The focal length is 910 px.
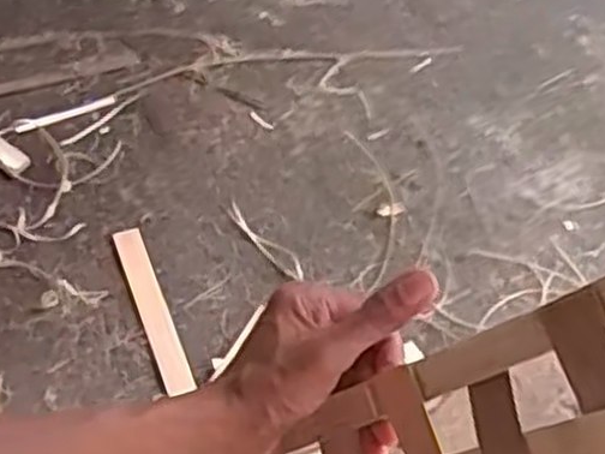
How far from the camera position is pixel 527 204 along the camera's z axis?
1006 millimetres

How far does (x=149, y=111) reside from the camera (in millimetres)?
1010

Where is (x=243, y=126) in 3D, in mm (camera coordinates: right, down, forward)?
(-68, -110, 1016)

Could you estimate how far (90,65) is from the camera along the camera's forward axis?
1037 mm

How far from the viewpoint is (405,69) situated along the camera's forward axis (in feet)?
3.596

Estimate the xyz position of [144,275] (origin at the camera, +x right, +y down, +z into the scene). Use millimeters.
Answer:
(-157, 48, 892)

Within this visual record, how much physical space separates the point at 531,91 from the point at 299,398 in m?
0.735

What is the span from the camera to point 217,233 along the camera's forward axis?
931 millimetres

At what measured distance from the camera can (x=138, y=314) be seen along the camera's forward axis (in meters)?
0.861

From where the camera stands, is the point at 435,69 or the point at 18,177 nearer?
the point at 18,177

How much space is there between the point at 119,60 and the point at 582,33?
0.560 m

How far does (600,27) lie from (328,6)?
330mm

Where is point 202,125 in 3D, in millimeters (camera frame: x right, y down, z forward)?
(-112, -112, 1009)

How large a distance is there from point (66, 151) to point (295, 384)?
1.925 ft

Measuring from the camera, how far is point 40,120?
0.975 metres

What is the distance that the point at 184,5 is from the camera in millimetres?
1106

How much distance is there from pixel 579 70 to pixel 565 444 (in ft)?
2.640

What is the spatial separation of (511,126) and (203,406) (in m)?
0.705

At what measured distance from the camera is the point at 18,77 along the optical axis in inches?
39.63
